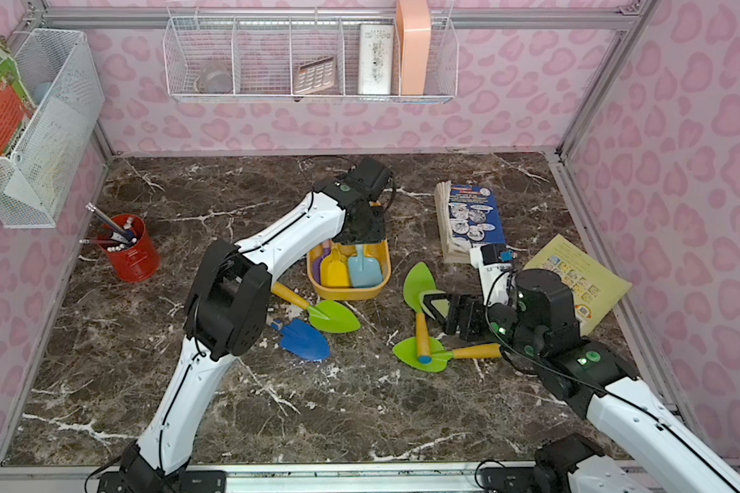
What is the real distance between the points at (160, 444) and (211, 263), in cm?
25.9
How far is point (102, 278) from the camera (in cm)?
101.1
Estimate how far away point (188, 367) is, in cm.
61.8
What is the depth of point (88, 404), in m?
0.846
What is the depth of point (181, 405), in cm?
62.2
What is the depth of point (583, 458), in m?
0.646
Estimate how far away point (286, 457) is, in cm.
79.0
